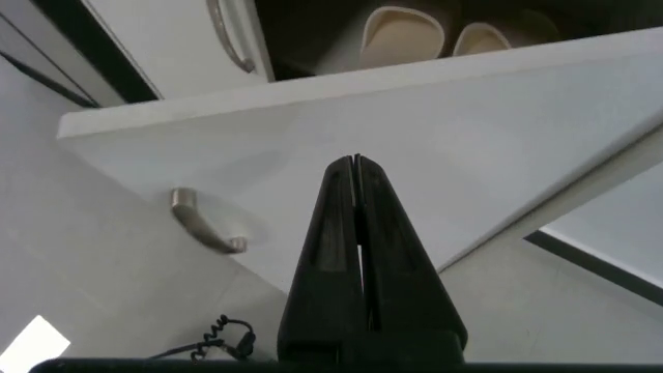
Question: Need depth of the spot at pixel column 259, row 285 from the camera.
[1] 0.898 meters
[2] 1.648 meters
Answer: 1

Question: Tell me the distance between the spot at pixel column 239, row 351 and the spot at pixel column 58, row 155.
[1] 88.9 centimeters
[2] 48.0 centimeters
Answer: 1

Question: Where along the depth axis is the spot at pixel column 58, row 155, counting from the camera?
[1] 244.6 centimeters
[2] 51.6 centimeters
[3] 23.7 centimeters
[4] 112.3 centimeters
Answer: 4

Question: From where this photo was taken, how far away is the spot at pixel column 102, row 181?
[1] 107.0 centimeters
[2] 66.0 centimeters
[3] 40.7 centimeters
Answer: 1

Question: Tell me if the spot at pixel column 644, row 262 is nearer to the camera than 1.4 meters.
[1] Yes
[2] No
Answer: 1

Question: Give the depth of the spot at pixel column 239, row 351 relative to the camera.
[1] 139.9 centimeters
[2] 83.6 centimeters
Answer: 2

